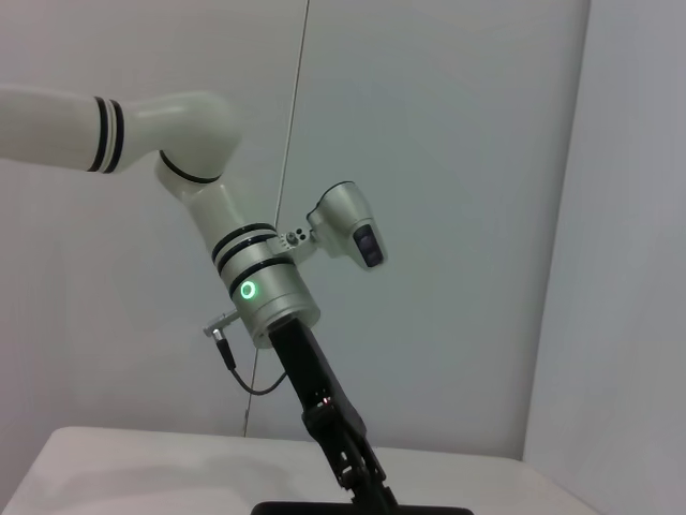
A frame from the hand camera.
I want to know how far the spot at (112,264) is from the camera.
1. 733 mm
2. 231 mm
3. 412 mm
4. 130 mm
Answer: 1
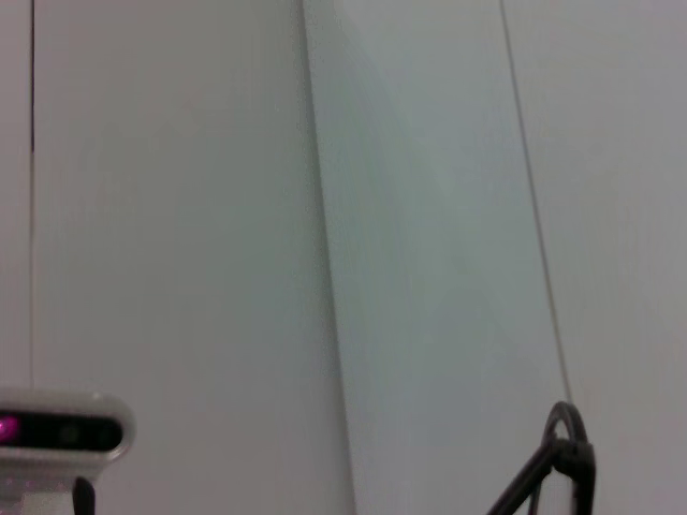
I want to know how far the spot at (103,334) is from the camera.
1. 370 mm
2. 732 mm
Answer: 2
